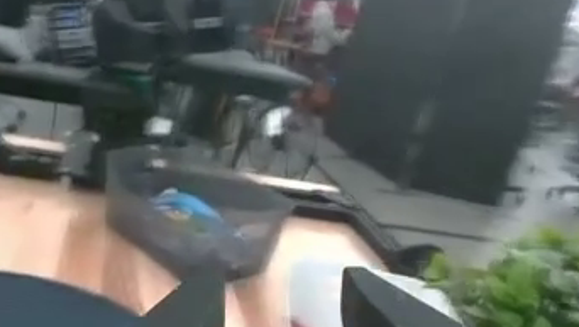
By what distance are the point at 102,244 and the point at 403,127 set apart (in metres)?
3.751

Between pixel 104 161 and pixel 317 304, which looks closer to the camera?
pixel 317 304

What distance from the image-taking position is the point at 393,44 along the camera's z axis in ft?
13.937

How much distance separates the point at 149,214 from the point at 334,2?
398.1 cm

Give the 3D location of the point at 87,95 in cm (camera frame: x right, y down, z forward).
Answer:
(-25.8, -8.7, 68.4)

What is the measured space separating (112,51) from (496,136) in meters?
3.943

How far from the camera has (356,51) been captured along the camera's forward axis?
4.510 meters

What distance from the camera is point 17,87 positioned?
1012mm

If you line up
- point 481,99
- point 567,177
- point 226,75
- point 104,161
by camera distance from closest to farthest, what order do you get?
point 104,161 → point 226,75 → point 481,99 → point 567,177

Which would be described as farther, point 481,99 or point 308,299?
point 481,99

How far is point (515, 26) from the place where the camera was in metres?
3.926

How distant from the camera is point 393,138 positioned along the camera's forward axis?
4222 millimetres

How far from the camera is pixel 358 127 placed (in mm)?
4470

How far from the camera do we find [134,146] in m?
0.716

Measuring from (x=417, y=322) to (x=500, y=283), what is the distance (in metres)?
0.356

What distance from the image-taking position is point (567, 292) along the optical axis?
0.404 m

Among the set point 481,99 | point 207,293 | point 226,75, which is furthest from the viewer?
point 481,99

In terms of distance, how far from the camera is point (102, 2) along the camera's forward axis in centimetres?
51.4

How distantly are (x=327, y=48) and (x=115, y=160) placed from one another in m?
3.895

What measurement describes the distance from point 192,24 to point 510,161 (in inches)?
156.39

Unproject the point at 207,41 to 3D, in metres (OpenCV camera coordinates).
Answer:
(-0.090, -0.131, 0.595)

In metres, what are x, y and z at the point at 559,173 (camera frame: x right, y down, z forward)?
(2.255, 0.093, 4.874)

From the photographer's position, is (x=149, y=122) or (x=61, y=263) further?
(x=149, y=122)
